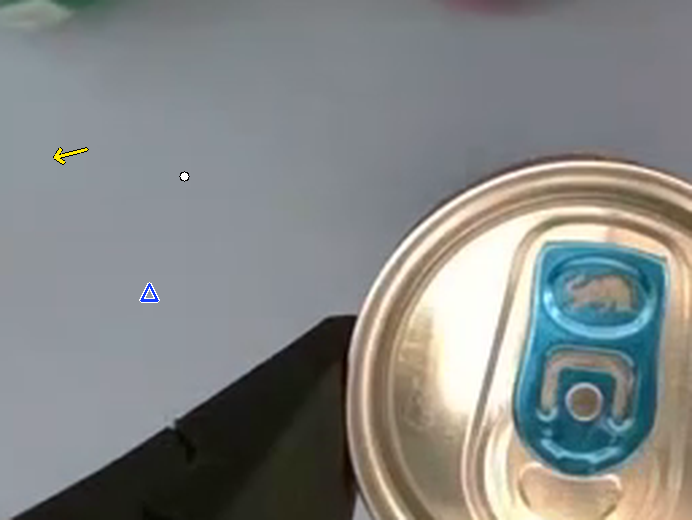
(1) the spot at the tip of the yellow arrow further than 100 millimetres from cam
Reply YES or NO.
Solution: YES
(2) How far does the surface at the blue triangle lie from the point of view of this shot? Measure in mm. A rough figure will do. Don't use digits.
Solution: two hundred forty-seven millimetres
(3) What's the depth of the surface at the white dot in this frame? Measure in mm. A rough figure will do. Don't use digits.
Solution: two hundred forty-two millimetres
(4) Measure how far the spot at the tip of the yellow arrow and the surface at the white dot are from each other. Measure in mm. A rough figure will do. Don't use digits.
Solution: thirty-three millimetres
